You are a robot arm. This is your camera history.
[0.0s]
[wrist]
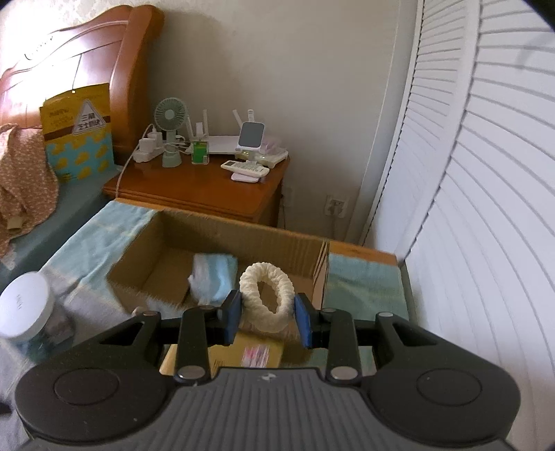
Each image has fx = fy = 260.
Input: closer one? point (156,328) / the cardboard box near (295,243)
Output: The closer one is point (156,328).
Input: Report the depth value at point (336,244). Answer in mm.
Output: Maybe 413mm.
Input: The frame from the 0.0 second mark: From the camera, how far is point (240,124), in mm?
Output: I'd estimate 824mm.
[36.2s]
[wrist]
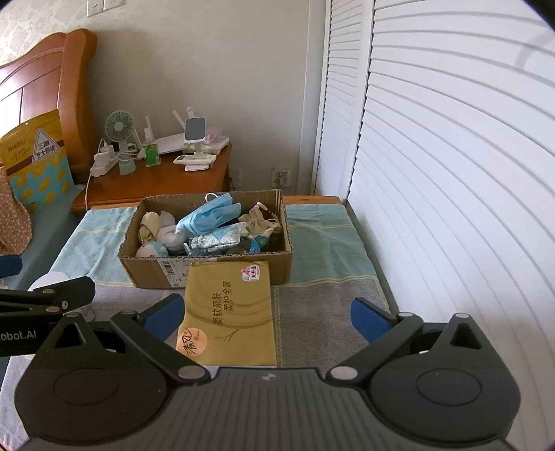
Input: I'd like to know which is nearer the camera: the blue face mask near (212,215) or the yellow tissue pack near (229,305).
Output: The yellow tissue pack is closer to the camera.
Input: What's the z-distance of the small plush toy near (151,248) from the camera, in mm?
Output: Estimated at 324mm.
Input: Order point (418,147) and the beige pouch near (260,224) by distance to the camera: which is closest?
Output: Looks like point (418,147).
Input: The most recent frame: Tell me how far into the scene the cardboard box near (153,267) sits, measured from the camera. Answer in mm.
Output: I'd say 304mm.
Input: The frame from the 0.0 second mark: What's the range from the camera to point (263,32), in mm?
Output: It's roughly 641mm from the lens.
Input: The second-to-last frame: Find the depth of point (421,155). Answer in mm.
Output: The depth is 481mm.
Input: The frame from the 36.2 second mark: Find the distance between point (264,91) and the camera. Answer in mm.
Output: Roughly 836mm from the viewpoint.
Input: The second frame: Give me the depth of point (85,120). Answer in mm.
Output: Its depth is about 684mm.
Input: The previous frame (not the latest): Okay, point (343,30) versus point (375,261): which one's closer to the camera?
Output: Point (375,261), it seems.
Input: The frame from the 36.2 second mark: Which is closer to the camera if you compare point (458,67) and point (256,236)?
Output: The nearer one is point (458,67).
